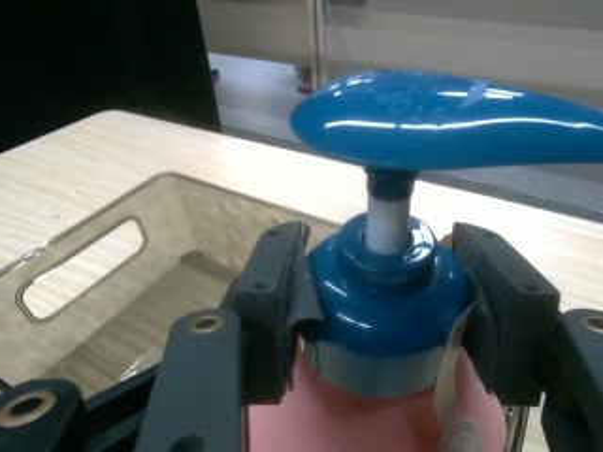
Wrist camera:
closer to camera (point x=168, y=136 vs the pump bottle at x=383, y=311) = pump bottle at x=383, y=311
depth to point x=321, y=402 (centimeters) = 8
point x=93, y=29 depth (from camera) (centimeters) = 127
